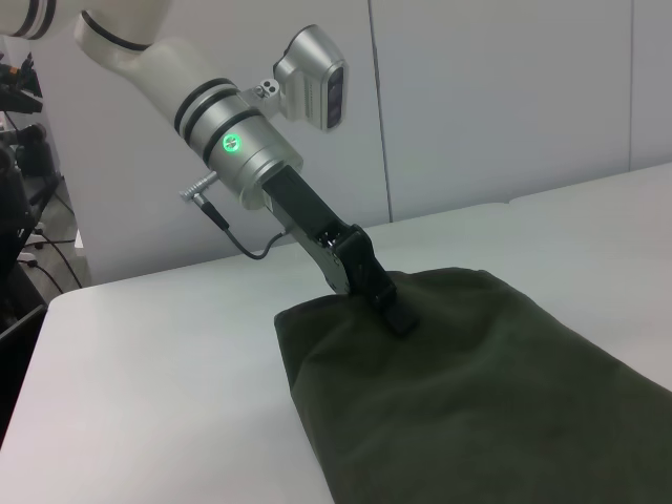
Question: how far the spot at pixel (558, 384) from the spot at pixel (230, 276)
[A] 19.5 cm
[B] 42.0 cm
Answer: B

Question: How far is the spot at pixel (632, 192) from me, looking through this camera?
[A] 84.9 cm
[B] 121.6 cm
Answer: A

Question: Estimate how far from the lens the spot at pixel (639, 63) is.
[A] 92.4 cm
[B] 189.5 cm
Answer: A

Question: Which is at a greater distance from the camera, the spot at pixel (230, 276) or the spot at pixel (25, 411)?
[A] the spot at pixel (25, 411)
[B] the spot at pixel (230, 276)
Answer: B

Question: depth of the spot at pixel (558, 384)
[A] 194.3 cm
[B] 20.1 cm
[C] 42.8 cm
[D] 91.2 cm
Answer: C

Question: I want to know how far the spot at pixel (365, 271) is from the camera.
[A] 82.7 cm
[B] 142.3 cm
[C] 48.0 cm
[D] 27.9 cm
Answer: C

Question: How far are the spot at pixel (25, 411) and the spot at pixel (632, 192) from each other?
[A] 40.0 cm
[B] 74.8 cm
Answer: B

